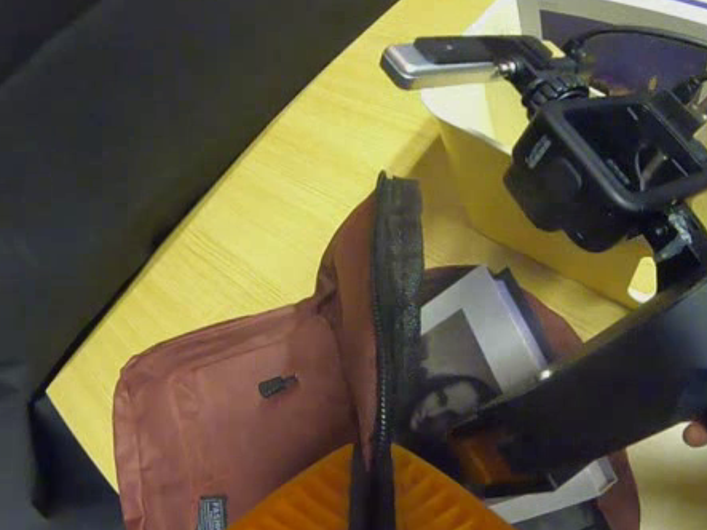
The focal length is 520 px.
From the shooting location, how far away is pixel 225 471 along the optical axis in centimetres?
32.3

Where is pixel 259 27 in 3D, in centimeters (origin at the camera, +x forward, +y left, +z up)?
(48.7, 10.1, 28.7)

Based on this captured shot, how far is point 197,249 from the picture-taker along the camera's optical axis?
1.905 feet

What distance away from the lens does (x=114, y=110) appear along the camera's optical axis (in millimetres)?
399

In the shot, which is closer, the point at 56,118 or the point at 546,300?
the point at 56,118

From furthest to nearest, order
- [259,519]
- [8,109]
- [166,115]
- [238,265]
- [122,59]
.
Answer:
[238,265] → [166,115] → [122,59] → [8,109] → [259,519]

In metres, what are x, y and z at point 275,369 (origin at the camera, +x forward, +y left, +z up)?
(0.358, 0.056, -0.086)

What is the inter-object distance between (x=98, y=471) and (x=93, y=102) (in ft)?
1.541

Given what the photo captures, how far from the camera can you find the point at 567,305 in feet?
1.408

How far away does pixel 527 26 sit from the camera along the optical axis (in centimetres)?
33.5

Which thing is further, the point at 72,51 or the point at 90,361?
the point at 90,361

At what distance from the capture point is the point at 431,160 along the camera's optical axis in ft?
1.820

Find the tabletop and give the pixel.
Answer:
[278,177]

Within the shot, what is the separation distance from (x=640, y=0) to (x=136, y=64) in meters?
0.400

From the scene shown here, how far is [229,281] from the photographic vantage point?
0.551 m

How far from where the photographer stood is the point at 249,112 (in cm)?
57.9

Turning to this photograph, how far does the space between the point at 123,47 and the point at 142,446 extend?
0.362 meters

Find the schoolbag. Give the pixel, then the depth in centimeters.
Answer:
(230, 417), 34.3 centimeters

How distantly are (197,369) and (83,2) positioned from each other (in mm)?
329
